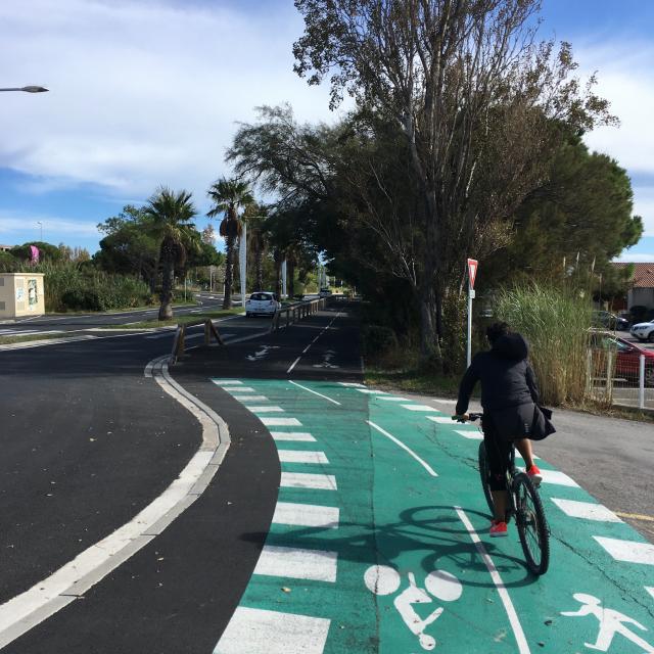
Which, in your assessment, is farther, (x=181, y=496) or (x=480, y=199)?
(x=480, y=199)

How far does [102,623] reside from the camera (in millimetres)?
3643

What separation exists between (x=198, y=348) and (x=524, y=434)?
59.1ft

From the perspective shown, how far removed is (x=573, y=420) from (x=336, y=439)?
15.6 feet

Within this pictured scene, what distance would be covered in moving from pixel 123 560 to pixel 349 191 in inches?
563

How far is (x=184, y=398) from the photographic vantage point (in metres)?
11.9

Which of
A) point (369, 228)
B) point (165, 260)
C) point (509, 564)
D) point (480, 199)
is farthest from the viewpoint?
point (165, 260)

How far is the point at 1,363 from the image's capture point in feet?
55.2

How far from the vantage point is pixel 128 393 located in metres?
12.2

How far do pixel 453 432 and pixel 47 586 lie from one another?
6.45 metres

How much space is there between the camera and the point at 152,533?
16.5 feet

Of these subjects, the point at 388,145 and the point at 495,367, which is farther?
the point at 388,145

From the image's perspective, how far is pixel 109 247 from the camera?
74562 millimetres

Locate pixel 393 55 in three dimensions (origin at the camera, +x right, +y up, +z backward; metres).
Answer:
(1.66, 6.73, -15.69)

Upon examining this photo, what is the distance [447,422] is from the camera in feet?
33.7

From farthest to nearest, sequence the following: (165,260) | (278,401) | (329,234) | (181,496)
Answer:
(165,260)
(329,234)
(278,401)
(181,496)

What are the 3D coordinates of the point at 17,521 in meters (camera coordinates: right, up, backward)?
(-2.54, -1.60, -5.20)

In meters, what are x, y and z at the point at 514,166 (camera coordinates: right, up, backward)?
(4.48, 3.84, -15.10)

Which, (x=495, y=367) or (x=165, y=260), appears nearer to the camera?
(x=495, y=367)

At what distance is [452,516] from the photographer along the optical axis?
5.63m

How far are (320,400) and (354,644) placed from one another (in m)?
8.66

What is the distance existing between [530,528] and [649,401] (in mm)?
9019

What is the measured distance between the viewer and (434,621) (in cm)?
380
